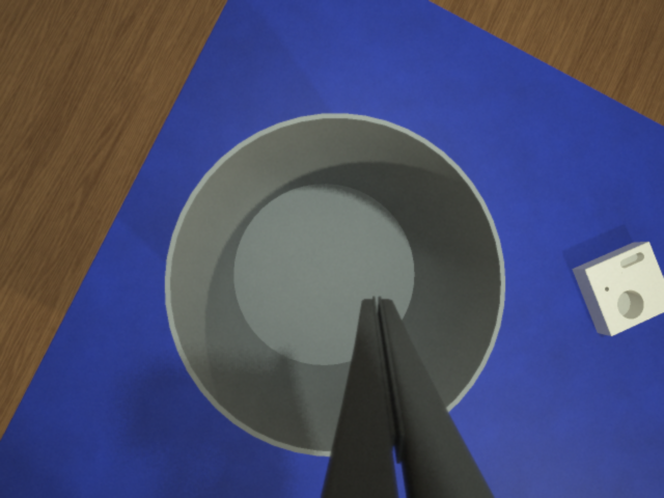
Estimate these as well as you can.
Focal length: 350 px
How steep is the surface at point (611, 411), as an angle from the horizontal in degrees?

Approx. 0°

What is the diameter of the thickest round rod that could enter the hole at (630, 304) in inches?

Approx. 1 in

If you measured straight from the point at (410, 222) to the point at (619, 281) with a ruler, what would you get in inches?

Approx. 8 in

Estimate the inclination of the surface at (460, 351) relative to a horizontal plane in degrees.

Approx. 89°

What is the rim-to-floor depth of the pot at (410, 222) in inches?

Approx. 5 in

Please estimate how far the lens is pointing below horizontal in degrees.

Approx. 85°

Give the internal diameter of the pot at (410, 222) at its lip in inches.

Approx. 7 in

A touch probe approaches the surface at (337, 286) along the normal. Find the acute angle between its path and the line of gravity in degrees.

Approx. 0°

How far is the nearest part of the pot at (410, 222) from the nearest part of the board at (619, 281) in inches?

Approx. 6 in

